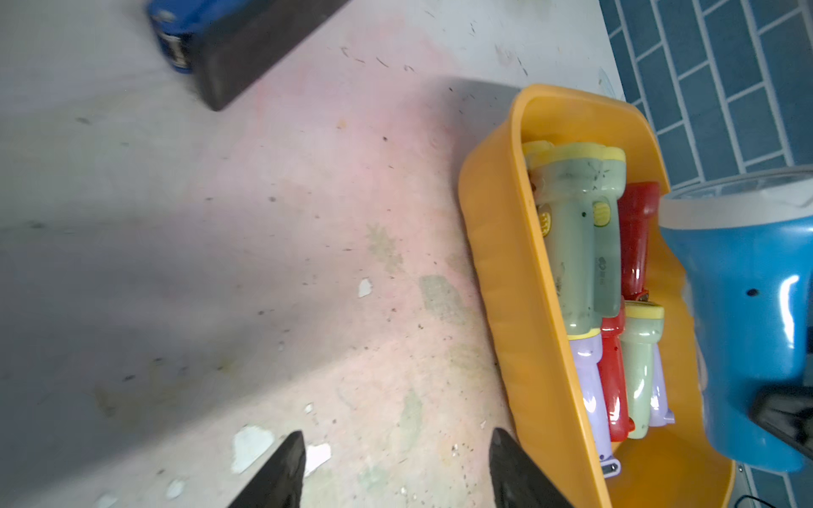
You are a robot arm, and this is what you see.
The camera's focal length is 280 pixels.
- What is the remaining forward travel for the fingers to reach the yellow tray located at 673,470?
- 10.8 cm.
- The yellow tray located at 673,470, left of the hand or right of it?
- Right.
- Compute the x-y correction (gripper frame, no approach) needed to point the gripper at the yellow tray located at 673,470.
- Right 28.0 cm; down 20.9 cm.
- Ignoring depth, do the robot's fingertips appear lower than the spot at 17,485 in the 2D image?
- No.
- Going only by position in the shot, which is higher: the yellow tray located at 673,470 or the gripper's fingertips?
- The gripper's fingertips.
